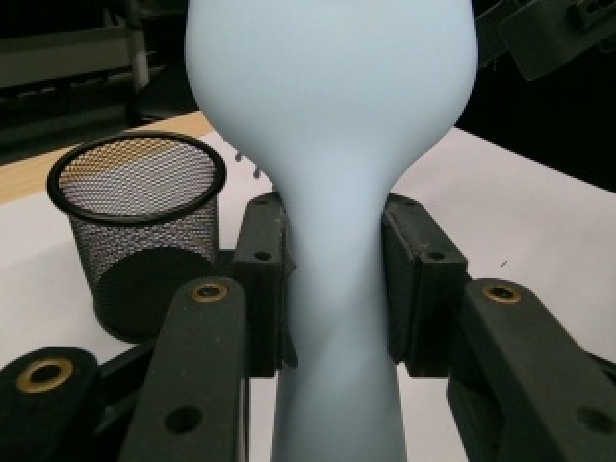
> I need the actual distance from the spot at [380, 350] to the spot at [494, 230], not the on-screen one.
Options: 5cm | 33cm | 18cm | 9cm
33cm
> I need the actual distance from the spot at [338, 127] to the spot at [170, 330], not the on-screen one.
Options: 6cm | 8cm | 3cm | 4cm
6cm
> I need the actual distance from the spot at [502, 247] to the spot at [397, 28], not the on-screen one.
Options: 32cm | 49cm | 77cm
32cm
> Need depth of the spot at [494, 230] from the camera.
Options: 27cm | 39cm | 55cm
39cm
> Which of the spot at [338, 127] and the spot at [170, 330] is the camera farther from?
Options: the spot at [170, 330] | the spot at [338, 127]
the spot at [338, 127]
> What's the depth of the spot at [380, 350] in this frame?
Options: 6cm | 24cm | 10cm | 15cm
10cm
